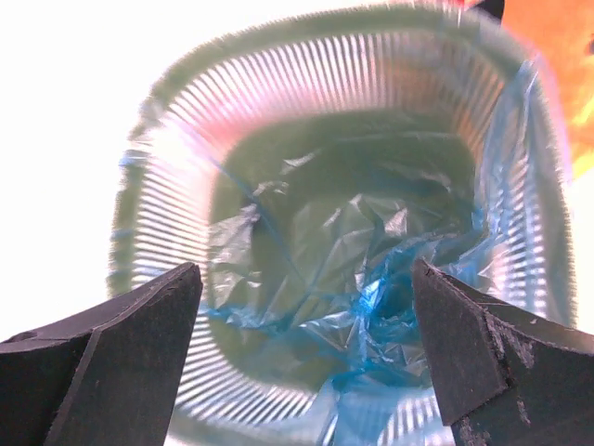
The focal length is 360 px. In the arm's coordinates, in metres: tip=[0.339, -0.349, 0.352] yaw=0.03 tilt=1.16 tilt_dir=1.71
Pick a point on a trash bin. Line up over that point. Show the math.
Trash bin: at (314, 152)
Where the gripper would land: (362, 300)
Gap right in the picture ≈ -0.029 m
Gap up in the picture ≈ 0.124 m
Picture right, in the arm's axes = (cos(yaw), sin(yaw)) = (cos(0.03), sin(0.03)) = (1.000, 0.030)
Picture up, in the arm's axes = (-sin(yaw), cos(yaw)) = (-0.030, 1.000)
Move = gap right * picture right + gap up * picture up = -0.029 * (1.000, 0.030) + 0.124 * (-0.030, 1.000) = (-0.033, 0.123) m
New position = tip + move = (0.339, -0.349) + (-0.033, 0.123) = (0.306, -0.226) m
Distance to move = sqrt((-0.033)^2 + 0.123^2) = 0.127 m
Already lined up (within 0.02 m)? 0.127 >= 0.02, so no
